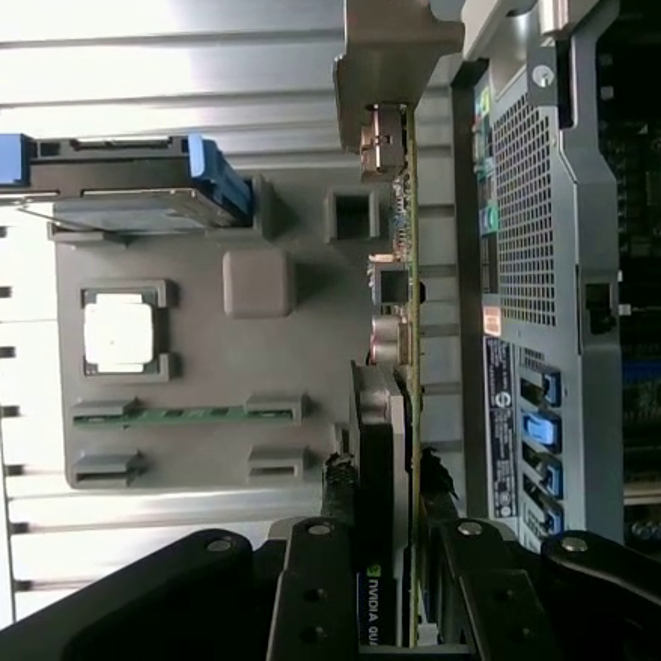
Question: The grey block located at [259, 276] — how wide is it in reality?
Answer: Somewhere near 1.2 in.

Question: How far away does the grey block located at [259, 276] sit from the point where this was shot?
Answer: Depth: 9.9 in.

